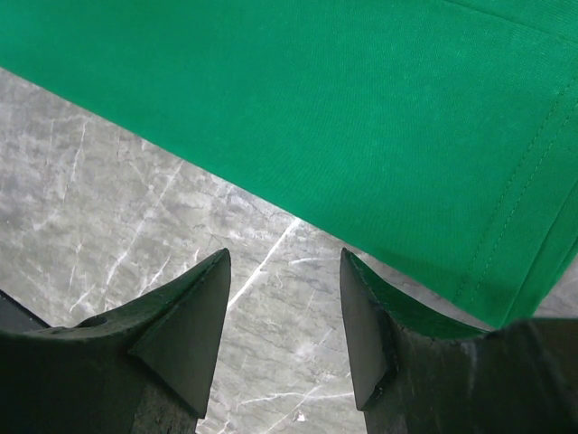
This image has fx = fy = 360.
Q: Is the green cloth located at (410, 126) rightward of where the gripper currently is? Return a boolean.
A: True
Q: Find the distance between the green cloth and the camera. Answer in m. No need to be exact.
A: Roughly 0.15 meters
